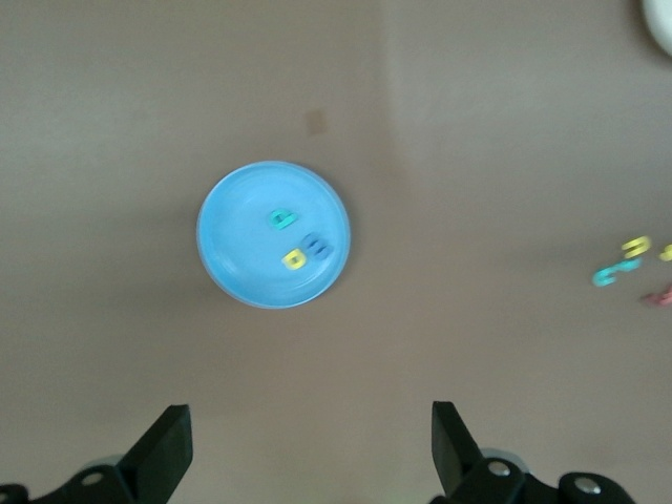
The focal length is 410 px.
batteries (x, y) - Not visible
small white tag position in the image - Not in this picture
